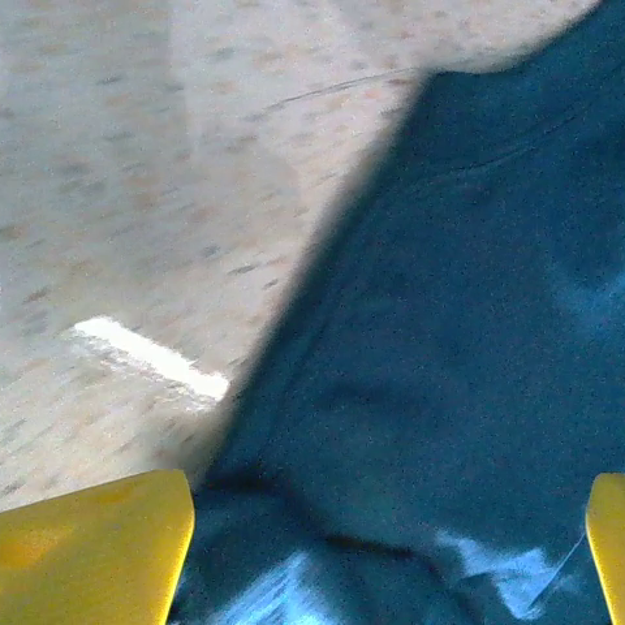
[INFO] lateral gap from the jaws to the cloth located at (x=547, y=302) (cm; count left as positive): -5.7
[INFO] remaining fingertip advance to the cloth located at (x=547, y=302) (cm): 9.8
